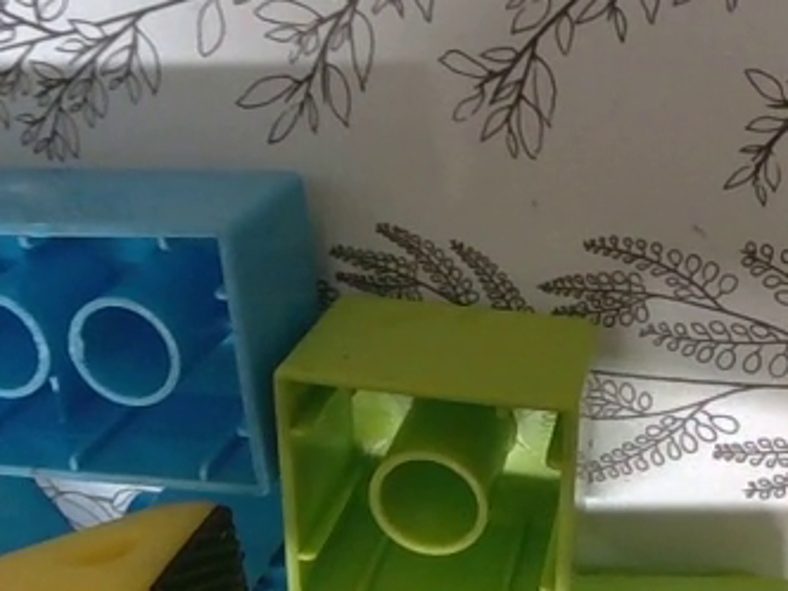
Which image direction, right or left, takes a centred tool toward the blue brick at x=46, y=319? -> left
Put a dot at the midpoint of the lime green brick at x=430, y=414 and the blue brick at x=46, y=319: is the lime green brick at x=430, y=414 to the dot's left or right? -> right
